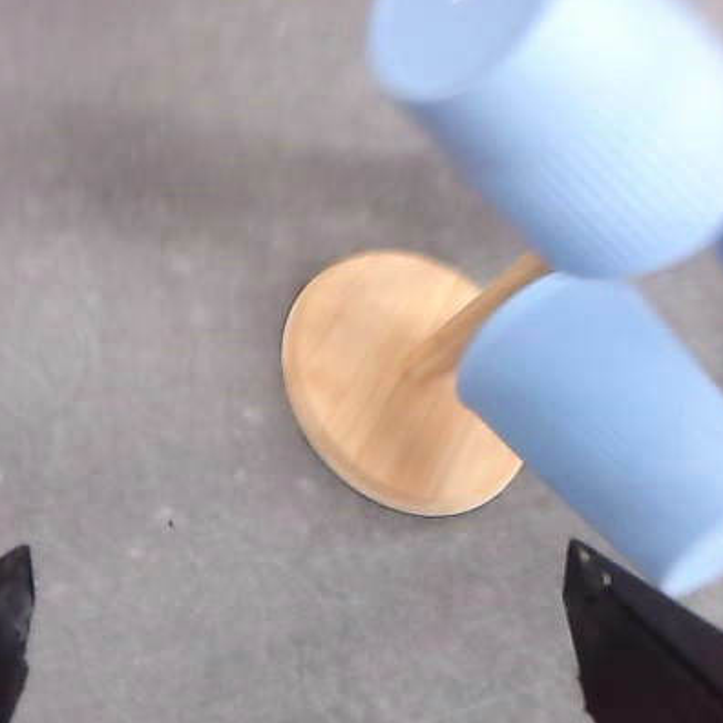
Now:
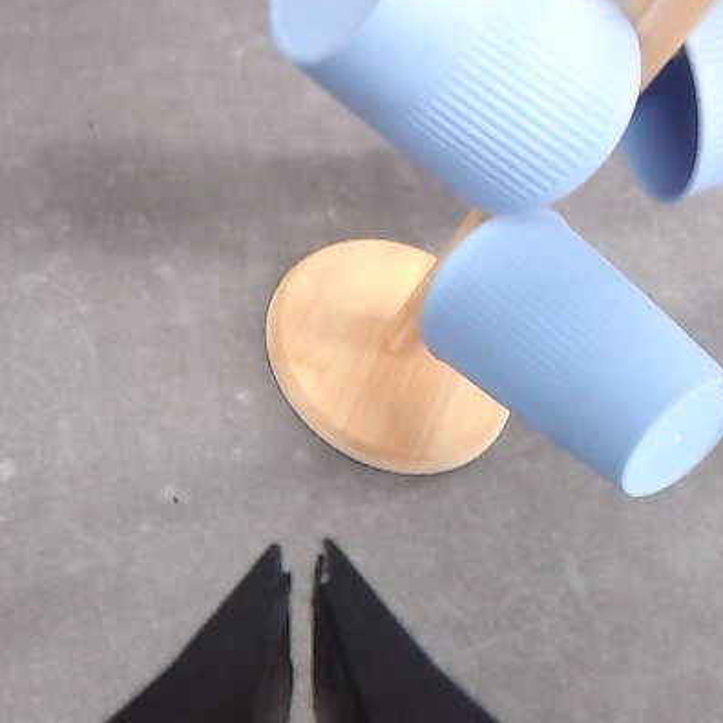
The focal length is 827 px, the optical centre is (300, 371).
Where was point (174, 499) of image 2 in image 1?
[169, 522]
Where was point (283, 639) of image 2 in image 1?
on the gripper
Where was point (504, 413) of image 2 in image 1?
[518, 461]
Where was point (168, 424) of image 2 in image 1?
[170, 438]
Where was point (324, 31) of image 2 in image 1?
[436, 75]
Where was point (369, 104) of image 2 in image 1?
[468, 158]
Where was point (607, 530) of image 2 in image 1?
hidden
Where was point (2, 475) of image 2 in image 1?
out of view
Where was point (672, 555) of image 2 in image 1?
hidden
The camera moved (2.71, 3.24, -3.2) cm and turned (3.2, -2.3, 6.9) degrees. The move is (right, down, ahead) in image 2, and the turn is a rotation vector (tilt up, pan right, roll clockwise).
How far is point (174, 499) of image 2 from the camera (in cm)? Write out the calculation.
Same point in image 1: (169, 522)
Lens distortion: small
Without the rotation = (169, 522) rotated by (-3.2, 2.3, -6.9) degrees = (223, 582)
Disparity in y = 582 - 499 = 83 px
Pixels from centre = 582 - 371 = 211 px
Depth = (focal length * move down - pixels from centre * move ahead) / disparity = (827 * 3.24 - 211 * (-3.2)) / 83 = (2679.48 - (-675.2)) / 83 = 3354.68 / 83 = 40.4 cm
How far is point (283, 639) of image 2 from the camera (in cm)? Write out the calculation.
Same point in image 1: it moves with the camera, so can't triangulate
Depth: about 10.5 cm
